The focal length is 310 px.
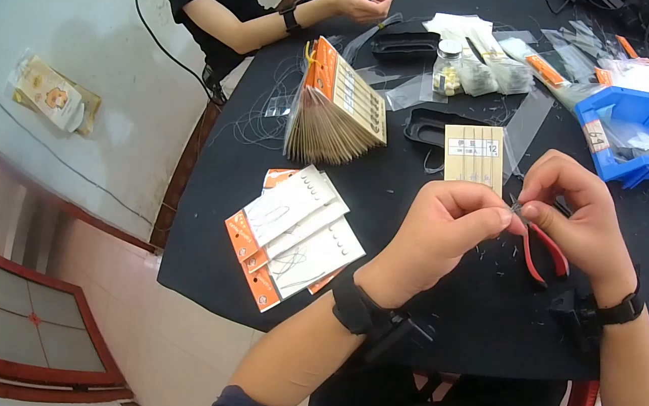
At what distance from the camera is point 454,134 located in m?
0.33

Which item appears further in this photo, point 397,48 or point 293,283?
point 397,48

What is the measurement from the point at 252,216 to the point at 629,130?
1.720ft

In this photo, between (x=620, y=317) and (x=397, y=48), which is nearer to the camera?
(x=620, y=317)

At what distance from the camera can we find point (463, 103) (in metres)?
0.38

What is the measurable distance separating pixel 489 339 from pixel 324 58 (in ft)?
1.14

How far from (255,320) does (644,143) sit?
0.55 metres

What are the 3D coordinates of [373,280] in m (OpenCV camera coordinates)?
(0.038, 0.063, 0.243)

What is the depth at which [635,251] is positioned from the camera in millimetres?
237

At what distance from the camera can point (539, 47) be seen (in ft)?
1.28

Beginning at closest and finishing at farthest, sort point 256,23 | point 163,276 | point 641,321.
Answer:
1. point 641,321
2. point 163,276
3. point 256,23

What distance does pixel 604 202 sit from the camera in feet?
0.55

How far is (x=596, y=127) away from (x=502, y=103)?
13.9cm

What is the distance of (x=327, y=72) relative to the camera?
0.981 ft

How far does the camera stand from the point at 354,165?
39.1cm

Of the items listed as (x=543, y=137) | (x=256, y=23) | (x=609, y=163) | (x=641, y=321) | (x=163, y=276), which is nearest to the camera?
(x=641, y=321)

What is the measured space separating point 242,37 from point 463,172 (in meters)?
0.49

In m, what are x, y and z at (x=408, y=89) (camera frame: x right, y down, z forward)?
(0.115, -0.165, 0.414)

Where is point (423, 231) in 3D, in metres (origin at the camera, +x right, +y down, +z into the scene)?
(0.074, 0.022, 0.223)

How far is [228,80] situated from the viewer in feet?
2.54

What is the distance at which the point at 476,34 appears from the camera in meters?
0.42

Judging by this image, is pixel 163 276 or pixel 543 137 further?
pixel 163 276

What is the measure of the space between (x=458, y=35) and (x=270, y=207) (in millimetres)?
399
